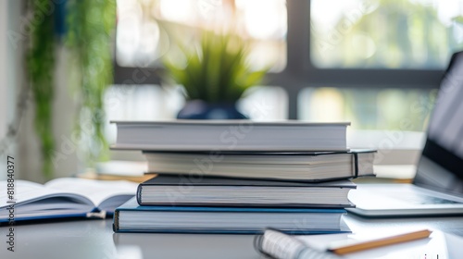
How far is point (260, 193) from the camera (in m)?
0.63
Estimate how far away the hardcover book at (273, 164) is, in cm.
67.0
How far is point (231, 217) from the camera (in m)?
0.62
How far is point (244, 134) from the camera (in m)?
0.66
